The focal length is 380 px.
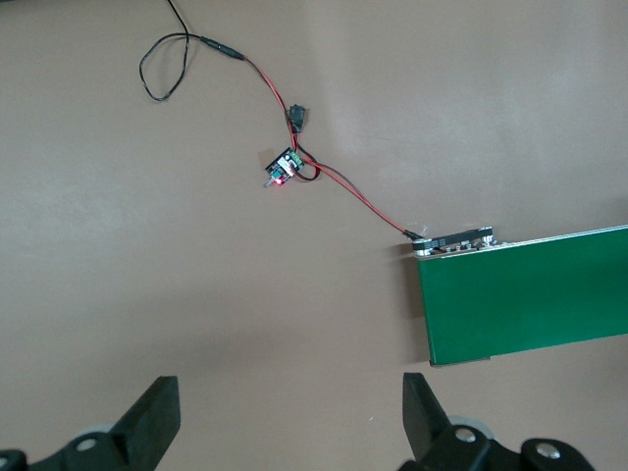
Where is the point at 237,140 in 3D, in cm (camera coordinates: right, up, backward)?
(-11.8, 14.8, -56.7)

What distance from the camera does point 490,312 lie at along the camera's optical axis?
51.9 cm

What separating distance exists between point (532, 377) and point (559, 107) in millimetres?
418

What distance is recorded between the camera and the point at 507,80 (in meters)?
0.560

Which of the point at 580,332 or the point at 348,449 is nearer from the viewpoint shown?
the point at 580,332

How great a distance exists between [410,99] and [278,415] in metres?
0.529

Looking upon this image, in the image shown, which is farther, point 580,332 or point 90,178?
point 90,178

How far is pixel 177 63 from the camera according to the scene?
0.556 m

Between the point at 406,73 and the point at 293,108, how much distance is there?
175 mm

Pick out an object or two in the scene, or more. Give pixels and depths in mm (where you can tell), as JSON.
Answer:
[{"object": "tiny circuit board", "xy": [286, 165], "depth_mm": 560}, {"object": "red wires", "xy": [373, 207]}]

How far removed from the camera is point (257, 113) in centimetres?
56.3

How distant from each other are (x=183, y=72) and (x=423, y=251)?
1.421 ft

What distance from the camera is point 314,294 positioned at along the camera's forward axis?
0.587m

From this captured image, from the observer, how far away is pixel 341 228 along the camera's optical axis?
1.898ft

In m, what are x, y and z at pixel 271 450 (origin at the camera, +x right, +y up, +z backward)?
(-0.073, -0.339, -0.607)

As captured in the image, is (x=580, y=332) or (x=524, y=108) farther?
(x=524, y=108)

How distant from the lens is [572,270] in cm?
51.4

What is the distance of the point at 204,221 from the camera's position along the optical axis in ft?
1.892
